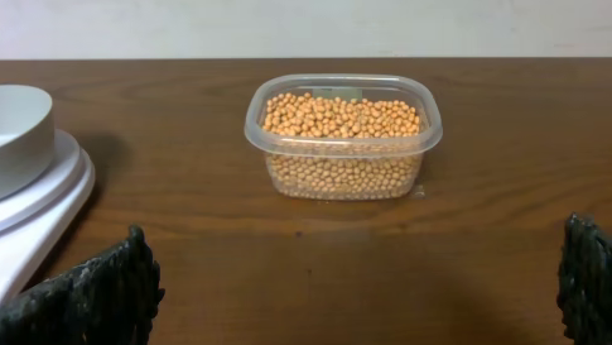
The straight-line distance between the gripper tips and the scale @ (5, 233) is 29.7 cm.
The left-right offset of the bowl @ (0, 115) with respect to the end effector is 27.8 cm to the left.
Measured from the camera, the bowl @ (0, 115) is 32.2 cm away.
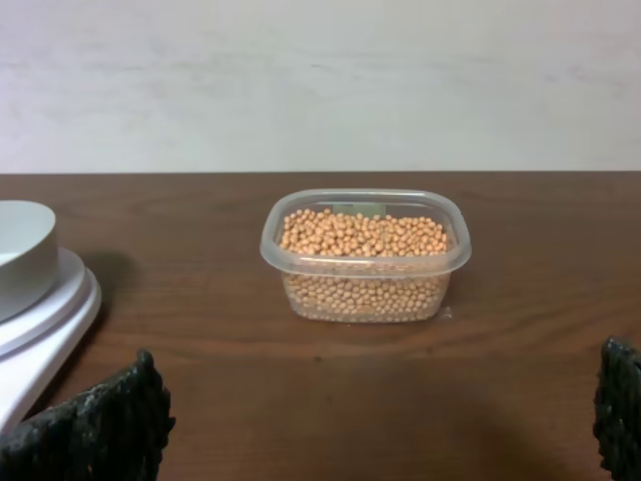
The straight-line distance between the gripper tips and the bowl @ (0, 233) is 35.9 cm.
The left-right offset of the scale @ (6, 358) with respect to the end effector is 23.4 cm to the left.
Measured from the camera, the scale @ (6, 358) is 27.5 cm away.
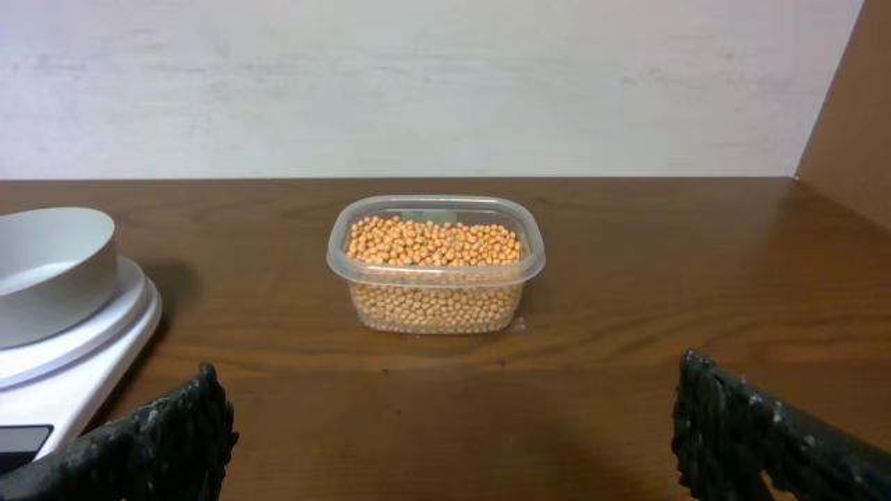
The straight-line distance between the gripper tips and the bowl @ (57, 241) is 36.3 cm.
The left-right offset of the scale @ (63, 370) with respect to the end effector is 23.5 cm to the left.
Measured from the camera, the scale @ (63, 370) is 27.6 cm away.
